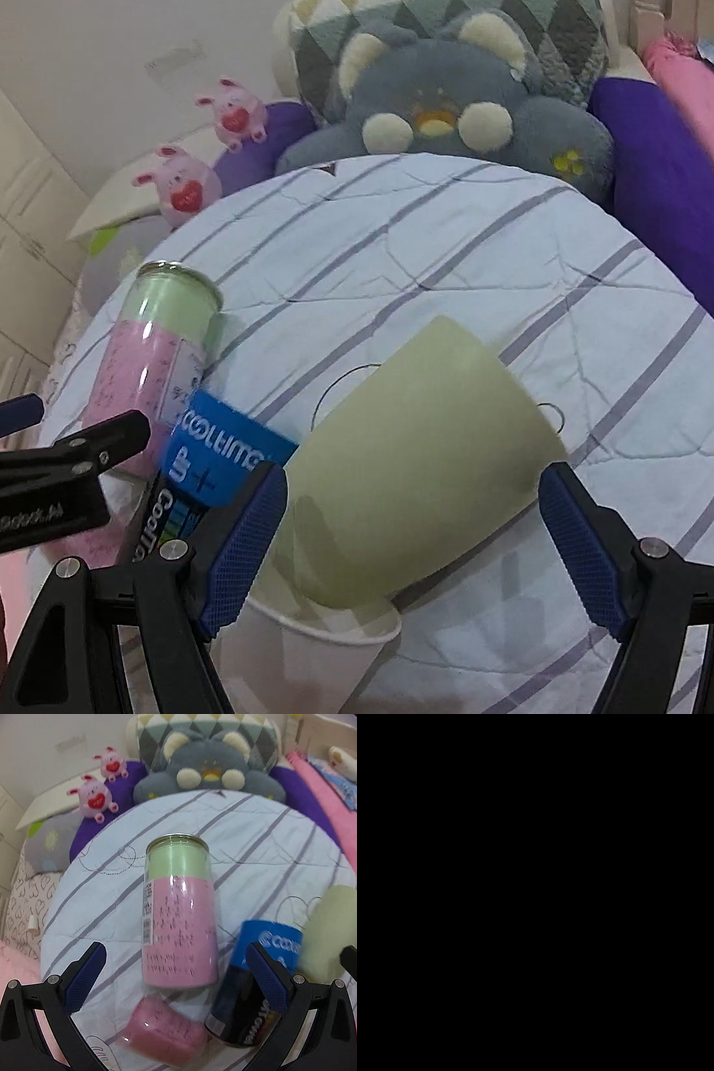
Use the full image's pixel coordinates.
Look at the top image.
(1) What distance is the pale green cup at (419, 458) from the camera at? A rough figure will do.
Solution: Approximately 0.12 m.
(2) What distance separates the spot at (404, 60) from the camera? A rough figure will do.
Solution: Approximately 0.59 m.
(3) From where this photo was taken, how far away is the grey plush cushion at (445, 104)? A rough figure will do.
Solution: Approximately 0.60 m.
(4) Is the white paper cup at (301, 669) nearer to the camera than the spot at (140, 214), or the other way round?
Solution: The white paper cup at (301, 669).
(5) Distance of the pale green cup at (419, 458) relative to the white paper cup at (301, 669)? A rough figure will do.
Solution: Approximately 0.08 m.
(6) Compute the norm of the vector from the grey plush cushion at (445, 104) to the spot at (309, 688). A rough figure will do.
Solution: Approximately 0.77 m.
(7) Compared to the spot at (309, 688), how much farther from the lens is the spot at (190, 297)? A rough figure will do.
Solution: Approximately 0.13 m.
